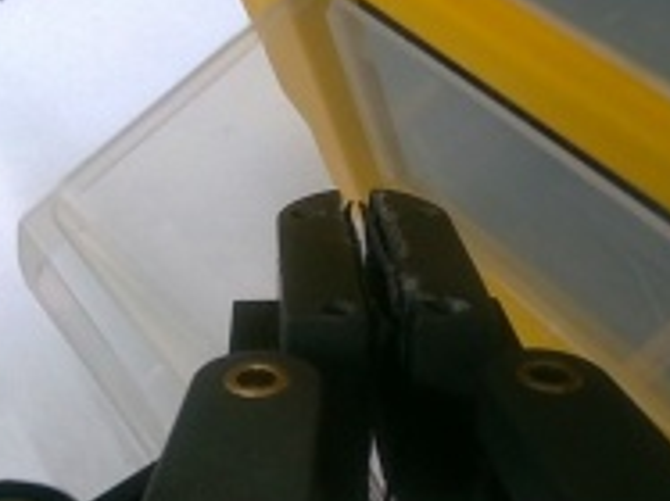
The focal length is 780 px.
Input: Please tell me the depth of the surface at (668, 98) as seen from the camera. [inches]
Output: 4.0 in.
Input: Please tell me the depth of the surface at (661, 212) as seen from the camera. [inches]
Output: 4.6 in.
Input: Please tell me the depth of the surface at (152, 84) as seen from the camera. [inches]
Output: 11.9 in.
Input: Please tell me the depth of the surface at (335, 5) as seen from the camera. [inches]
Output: 6.1 in.
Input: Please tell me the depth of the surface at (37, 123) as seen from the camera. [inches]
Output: 11.9 in.
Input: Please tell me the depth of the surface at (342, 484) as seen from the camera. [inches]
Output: 3.4 in.
